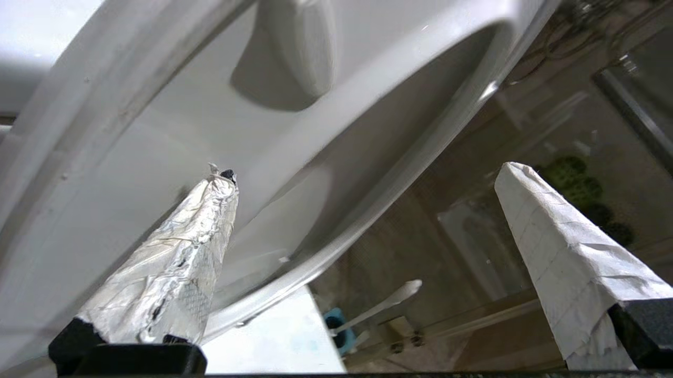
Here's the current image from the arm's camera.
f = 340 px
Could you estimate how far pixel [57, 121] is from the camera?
90mm.
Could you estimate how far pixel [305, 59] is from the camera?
109mm.
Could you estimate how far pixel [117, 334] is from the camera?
68mm.
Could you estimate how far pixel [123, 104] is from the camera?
91mm.
